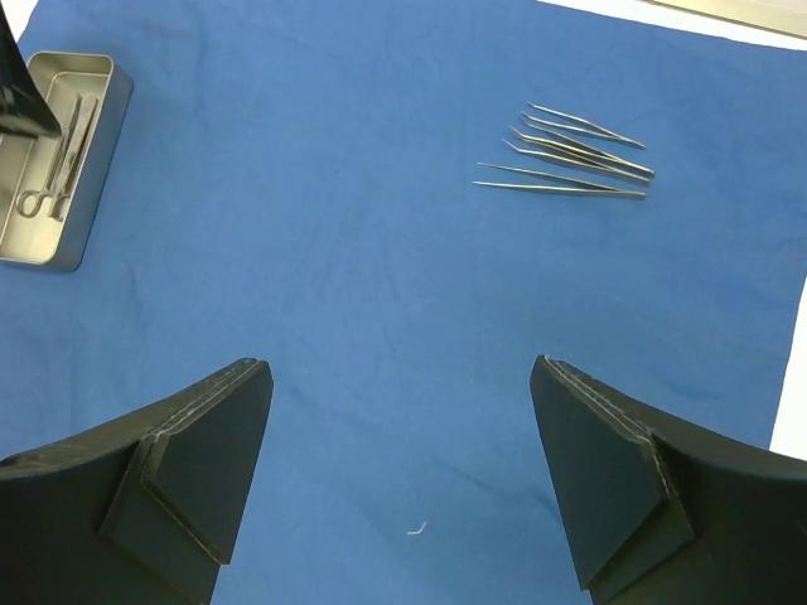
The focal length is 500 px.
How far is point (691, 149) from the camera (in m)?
0.387
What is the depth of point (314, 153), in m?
0.429
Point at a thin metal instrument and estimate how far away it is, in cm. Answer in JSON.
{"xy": [589, 189], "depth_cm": 39.1}
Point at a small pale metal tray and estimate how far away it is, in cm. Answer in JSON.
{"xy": [52, 177], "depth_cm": 45.5}
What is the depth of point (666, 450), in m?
0.077
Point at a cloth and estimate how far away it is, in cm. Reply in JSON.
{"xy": [293, 219], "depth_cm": 41.7}
